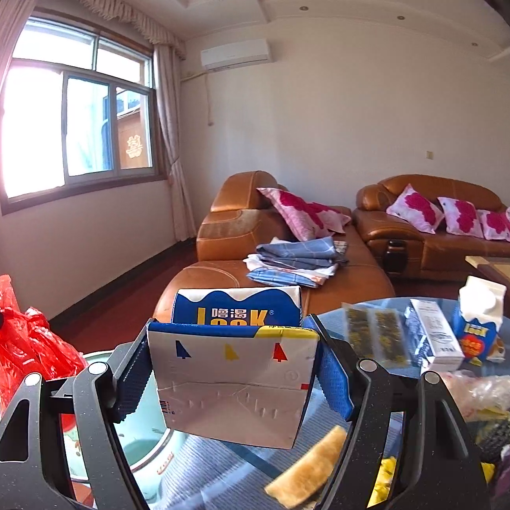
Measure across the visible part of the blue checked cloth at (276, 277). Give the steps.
Physical size ~ 27.7 cm
Edge pixels: (247, 274), (314, 281)
Size in pixels = sqrt((314 - 247)**2 + (281 - 274)**2) = 67 px
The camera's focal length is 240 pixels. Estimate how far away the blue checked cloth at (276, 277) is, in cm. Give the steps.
Depth = focal length * physical size / size in pixels = 240 * 27.7 / 67 = 99.2 cm
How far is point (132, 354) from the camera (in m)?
0.08
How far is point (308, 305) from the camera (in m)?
0.83
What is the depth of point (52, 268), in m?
1.30
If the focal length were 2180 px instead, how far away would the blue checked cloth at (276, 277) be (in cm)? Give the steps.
Depth = focal length * physical size / size in pixels = 2180 * 27.7 / 67 = 901.3 cm
